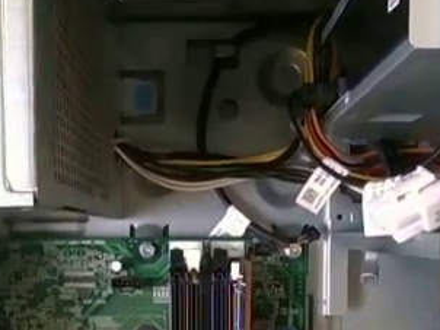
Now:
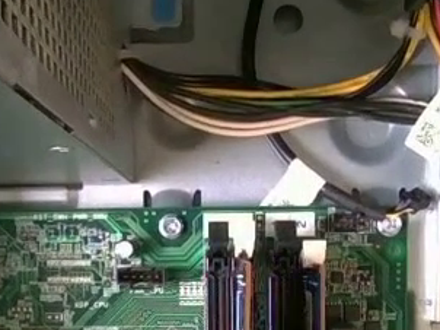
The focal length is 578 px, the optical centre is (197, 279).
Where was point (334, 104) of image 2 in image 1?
[255, 170]
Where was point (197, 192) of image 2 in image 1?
[166, 226]
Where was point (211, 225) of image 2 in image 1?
[173, 251]
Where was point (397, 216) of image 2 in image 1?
[298, 245]
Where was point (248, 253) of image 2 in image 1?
[196, 269]
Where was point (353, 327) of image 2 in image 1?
[269, 319]
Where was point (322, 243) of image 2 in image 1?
[248, 262]
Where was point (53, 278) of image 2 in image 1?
[68, 283]
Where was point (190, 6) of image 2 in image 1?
[162, 99]
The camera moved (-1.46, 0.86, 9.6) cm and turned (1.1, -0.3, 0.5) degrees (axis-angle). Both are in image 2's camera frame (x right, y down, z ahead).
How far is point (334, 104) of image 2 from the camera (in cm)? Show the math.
Match in image 1: (255, 170)
Lens distortion: small
With the camera's turn undone = (255, 170) rotated by (-1.1, 0.3, -0.5) degrees = (257, 181)
Parallax in x = 257 - 334 = -77 px
Pixels from centre = 257 - 197 = 60 px
Depth = (focal length * move right - pixels from centre * move ahead) / parallax = (578 * (-1.46) - 60 * 9.6) / (-77) = (-843.88 - 576) / (-77) = -1419.88 / (-77) = 18.4 cm
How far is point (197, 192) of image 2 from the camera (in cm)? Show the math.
Match in image 1: (166, 226)
Lens distortion: small
With the camera's turn undone = (166, 226) rotated by (-1.1, 0.3, -0.5) degrees = (169, 237)
Parallax in y = 237 - 192 = 45 px
Pixels from centre = 237 - 279 = -42 px
Depth = (focal length * move down - pixels from centre * move ahead) / parallax = (578 * 0.86 - (-42) * 9.6) / 45 = (497.08 - (-403.2)) / 45 = 900.28 / 45 = 20.0 cm
